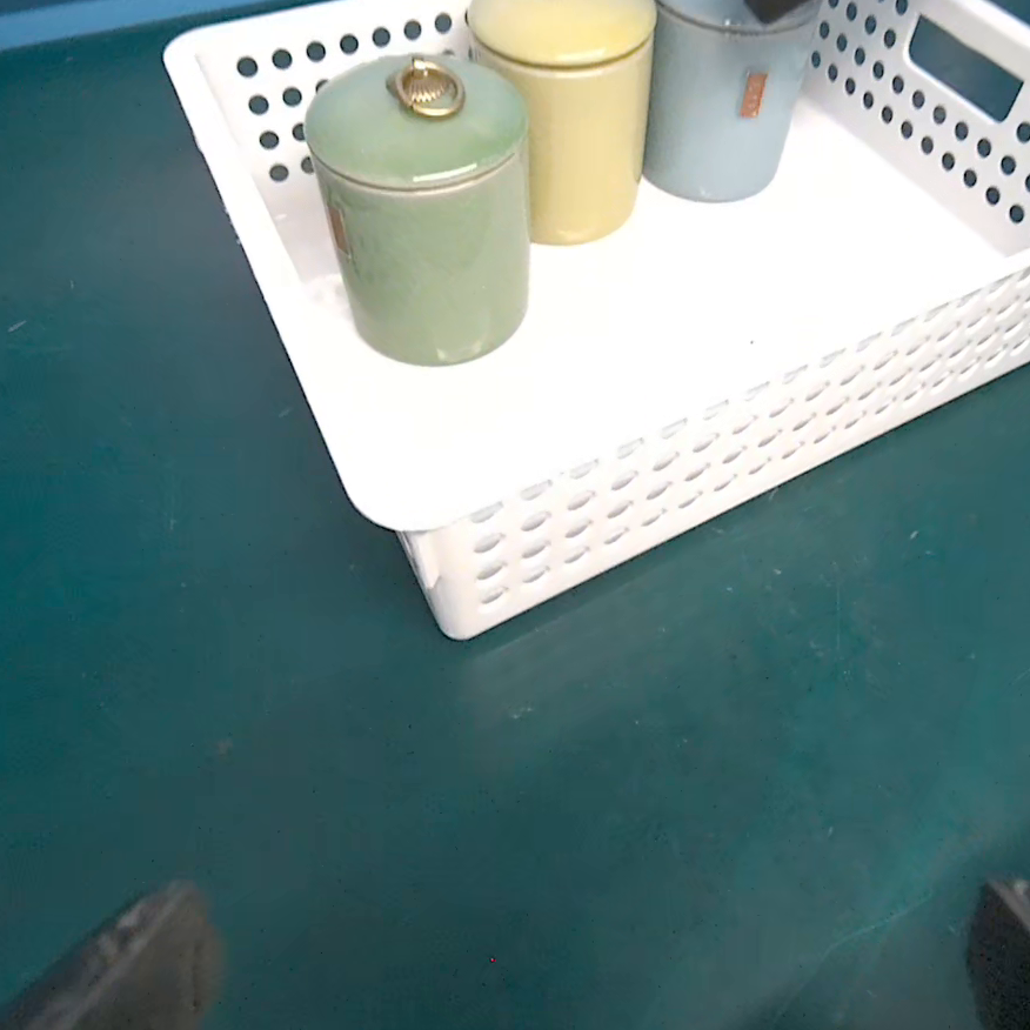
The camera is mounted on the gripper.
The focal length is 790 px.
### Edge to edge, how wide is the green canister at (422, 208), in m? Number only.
0.07

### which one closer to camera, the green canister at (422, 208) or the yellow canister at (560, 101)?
green canister

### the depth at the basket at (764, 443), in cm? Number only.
26

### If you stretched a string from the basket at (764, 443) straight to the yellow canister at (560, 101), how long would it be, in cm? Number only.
16

